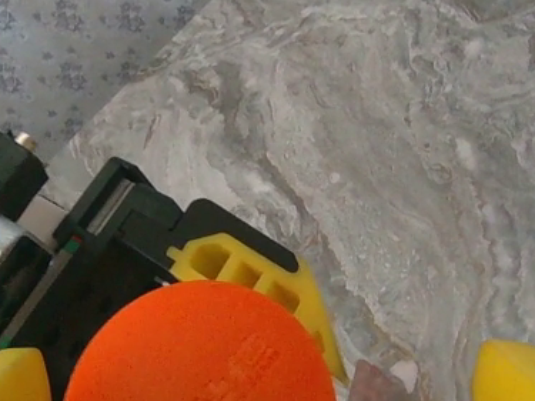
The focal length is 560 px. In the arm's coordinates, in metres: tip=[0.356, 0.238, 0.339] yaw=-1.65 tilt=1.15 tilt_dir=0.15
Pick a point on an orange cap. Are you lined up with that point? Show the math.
Orange cap: at (200, 388)
Going straight down, the gripper lands at: (274, 379)
Offset right in the picture: about -0.011 m
Offset up in the picture: about -0.001 m
Picture right, in the arm's axes = (cos(yaw), sin(yaw)) = (cos(-1.65), sin(-1.65)) = (-0.079, -0.997)
Picture up, in the arm's axes = (-sin(yaw), cos(yaw)) = (0.997, -0.079)
Move = offset right * picture right + offset up * picture up = -0.011 * (-0.079, -0.997) + (-0.001) * (0.997, -0.079) = (0.000, 0.011) m
Target = tip + move = (0.356, 0.238) + (0.000, 0.011) = (0.356, 0.249) m
Distance to move = sqrt(0.000^2 + 0.011^2) = 0.011 m
Lined up (within 0.02 m)? 0.011 < 0.02, so yes
